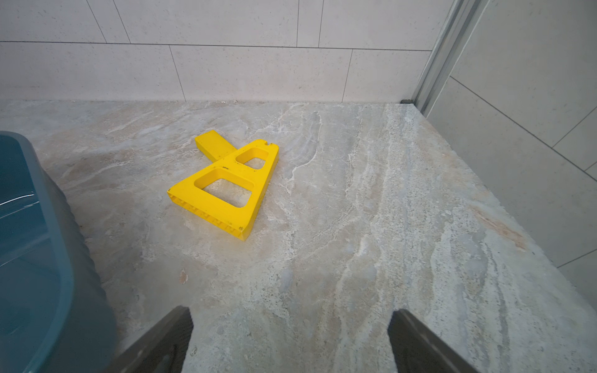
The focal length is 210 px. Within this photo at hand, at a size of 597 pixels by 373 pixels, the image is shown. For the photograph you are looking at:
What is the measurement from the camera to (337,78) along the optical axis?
0.383m

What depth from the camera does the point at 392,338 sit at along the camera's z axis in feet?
0.305

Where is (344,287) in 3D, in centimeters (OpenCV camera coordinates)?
(4.4, 7.2, 17.2)

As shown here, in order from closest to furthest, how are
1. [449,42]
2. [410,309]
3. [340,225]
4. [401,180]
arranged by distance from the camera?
[410,309]
[340,225]
[401,180]
[449,42]

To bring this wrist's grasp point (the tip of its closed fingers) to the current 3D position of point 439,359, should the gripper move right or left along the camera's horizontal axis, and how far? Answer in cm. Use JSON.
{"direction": "right", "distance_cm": 4.6}

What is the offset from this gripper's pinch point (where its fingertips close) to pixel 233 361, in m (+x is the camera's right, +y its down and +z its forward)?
(-0.039, 0.054, 0.044)

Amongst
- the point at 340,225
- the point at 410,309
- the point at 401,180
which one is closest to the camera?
the point at 410,309

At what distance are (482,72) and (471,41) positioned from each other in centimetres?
5.8

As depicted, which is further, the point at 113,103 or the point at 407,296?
the point at 113,103

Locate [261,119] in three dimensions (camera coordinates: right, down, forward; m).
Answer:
(-0.051, -0.116, 0.350)

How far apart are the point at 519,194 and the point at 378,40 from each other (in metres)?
0.289

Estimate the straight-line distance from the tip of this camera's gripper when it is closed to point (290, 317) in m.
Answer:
0.072

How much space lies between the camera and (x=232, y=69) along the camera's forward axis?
0.356 m

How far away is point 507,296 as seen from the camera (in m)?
0.171

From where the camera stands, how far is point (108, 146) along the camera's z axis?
0.289 meters

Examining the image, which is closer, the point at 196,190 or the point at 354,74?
the point at 196,190

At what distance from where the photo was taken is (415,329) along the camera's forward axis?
7.8 cm

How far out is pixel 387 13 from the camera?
12.74 inches

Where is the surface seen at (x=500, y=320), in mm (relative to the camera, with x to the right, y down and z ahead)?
(160, 90, 159)

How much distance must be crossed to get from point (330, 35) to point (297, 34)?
53mm

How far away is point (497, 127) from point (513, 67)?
7.0 cm

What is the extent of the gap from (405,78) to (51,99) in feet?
2.056

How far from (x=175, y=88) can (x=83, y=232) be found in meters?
0.266

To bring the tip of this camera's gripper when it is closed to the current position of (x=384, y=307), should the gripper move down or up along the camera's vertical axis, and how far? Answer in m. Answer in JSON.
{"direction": "down", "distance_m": 0.032}

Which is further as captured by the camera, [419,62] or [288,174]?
[419,62]

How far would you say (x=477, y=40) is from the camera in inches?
12.58

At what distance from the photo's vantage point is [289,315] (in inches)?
6.23
